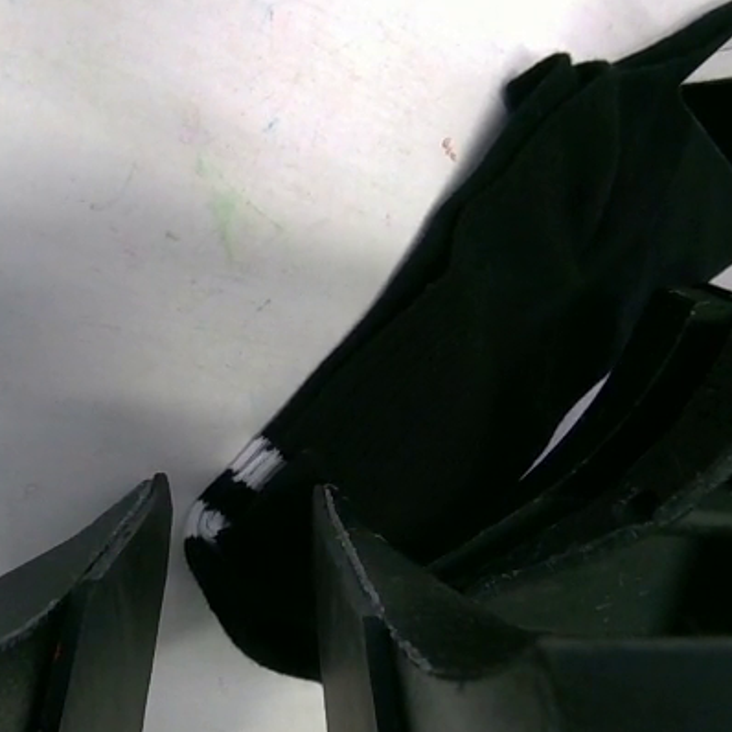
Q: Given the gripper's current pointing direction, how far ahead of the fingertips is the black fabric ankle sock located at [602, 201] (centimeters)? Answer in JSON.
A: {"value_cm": 8.9}
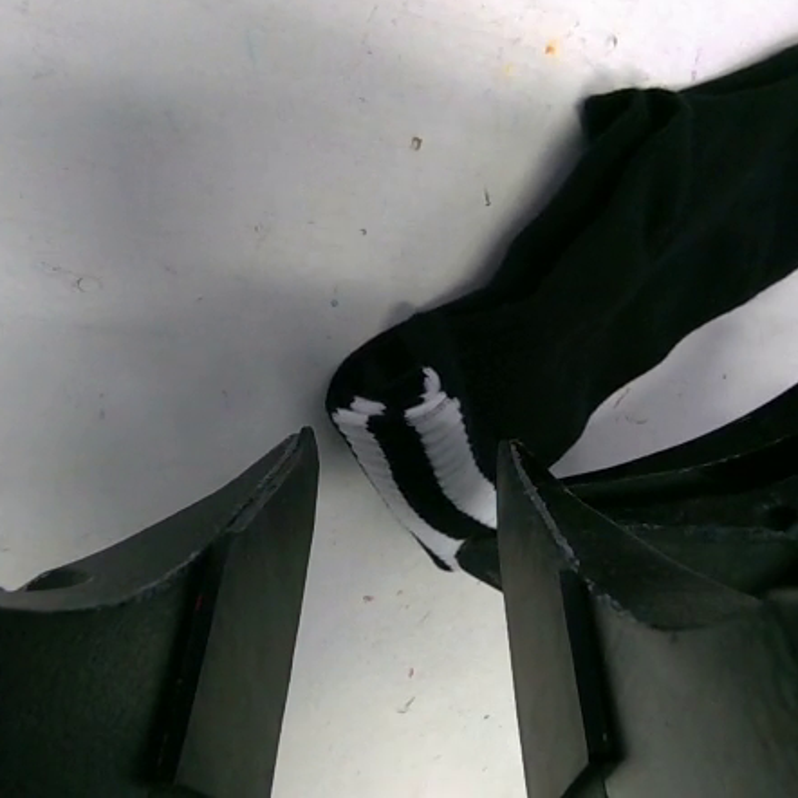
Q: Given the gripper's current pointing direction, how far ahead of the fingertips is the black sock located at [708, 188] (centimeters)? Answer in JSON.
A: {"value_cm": 9.5}
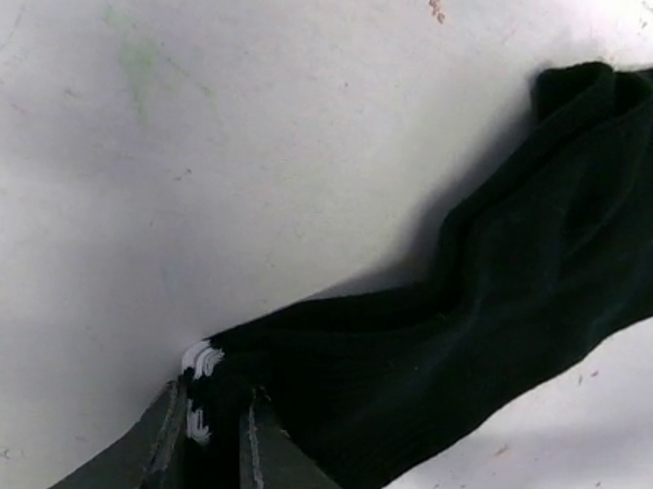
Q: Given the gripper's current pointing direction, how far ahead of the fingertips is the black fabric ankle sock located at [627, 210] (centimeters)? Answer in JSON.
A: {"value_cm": 4.8}
